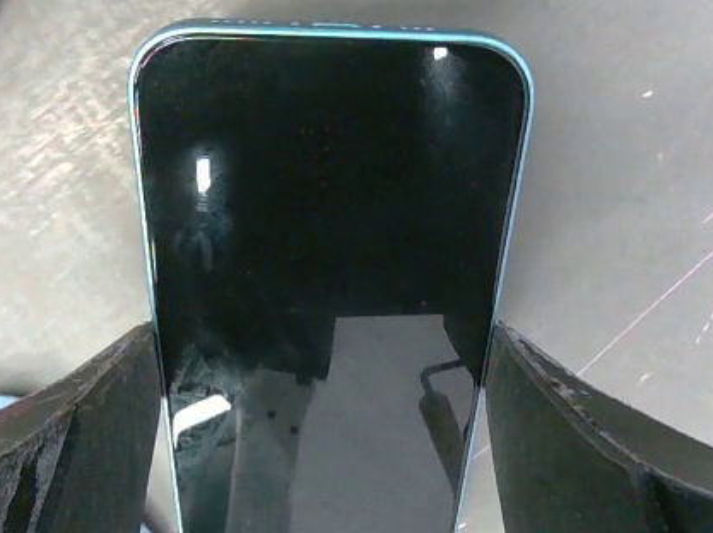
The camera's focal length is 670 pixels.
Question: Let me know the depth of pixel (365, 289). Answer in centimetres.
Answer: 13 centimetres.

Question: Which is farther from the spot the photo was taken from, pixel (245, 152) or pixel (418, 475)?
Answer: Pixel (418, 475).

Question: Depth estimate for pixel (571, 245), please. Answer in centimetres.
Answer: 17 centimetres.

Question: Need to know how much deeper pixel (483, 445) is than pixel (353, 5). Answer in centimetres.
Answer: 4 centimetres.

